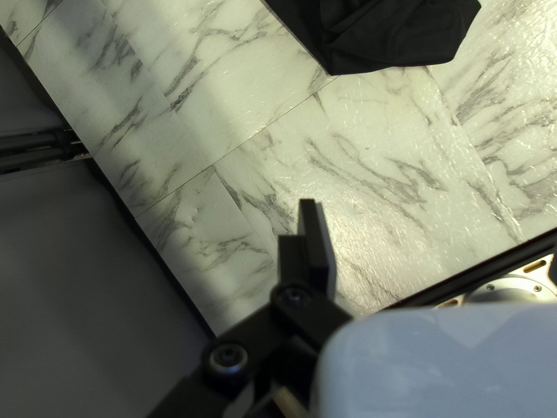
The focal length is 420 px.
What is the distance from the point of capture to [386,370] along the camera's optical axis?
0.222ft

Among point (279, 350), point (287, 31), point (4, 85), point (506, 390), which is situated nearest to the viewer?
point (506, 390)

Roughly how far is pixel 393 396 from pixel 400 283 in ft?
1.825

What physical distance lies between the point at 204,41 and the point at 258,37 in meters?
0.075

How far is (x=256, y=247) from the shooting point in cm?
62.3

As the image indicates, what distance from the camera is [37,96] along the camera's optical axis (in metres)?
0.628

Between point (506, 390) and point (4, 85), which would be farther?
point (4, 85)

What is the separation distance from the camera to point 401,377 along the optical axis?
6.7 centimetres

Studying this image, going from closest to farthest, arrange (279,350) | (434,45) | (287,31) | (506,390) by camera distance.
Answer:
(506,390), (279,350), (434,45), (287,31)

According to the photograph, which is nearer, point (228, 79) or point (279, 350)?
point (279, 350)

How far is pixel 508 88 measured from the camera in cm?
51.1

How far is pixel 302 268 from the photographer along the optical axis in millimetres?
118

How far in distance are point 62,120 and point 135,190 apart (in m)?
0.155

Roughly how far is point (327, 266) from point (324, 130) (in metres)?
0.473

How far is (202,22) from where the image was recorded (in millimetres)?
560

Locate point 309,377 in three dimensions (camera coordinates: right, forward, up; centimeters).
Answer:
(0.8, 10.5, -4.3)

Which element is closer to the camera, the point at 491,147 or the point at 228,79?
the point at 491,147

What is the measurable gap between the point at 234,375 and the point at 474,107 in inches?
20.67

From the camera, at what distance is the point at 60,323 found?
468mm

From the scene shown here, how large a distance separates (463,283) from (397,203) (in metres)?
0.143

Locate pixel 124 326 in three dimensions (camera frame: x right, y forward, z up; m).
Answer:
(-0.205, 0.545, -0.157)

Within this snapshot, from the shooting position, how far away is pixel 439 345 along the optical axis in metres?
0.071

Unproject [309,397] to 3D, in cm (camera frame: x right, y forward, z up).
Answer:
(0.7, 10.0, -4.5)
